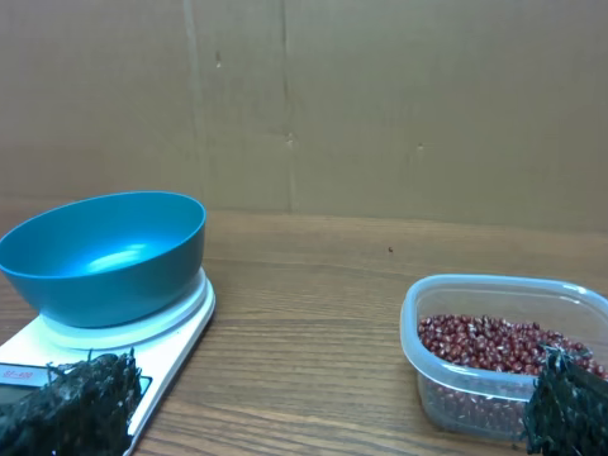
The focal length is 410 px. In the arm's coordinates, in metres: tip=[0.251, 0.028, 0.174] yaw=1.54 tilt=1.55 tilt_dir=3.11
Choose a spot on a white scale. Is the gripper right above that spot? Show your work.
White scale: pixel (9, 374)
Spot straight below the gripper: below the image
Offset right in the image ~ -0.254 m
Offset up in the image ~ 0.160 m
Image right, in the arm's axes = (cos(yaw), sin(yaw)) = (cos(1.54), sin(1.54)) = (0.031, 1.000)
Image up, in the arm's axes = (-sin(yaw), cos(yaw)) = (-1.000, 0.031)
Move = offset right * image right + offset up * image up = -0.254 * (0.031, 1.000) + 0.160 * (-1.000, 0.031) = (-0.168, -0.249) m
New position = tip + move = (0.251, 0.028) + (-0.168, -0.249) = (0.083, -0.221) m
Distance to move = sqrt((-0.168)**2 + (-0.249)**2) = 0.300 m
Lined up (within 0.02 m)? 0.300 >= 0.02, so no
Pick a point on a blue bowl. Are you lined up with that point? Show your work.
Blue bowl: pixel (99, 260)
Spot straight below the gripper: below the image
Offset right in the image ~ -0.246 m
Offset up in the image ~ 0.288 m
Image right, in the arm's axes = (cos(yaw), sin(yaw)) = (cos(1.54), sin(1.54)) = (0.031, 1.000)
Image up, in the arm's axes = (-sin(yaw), cos(yaw)) = (-1.000, 0.031)
Move = offset right * image right + offset up * image up = -0.246 * (0.031, 1.000) + 0.288 * (-1.000, 0.031) = (-0.296, -0.237) m
New position = tip + move = (0.251, 0.028) + (-0.296, -0.237) = (-0.045, -0.209) m
Distance to move = sqrt((-0.296)**2 + (-0.237)**2) = 0.379 m
Lined up (within 0.02 m)? 0.379 >= 0.02, so no
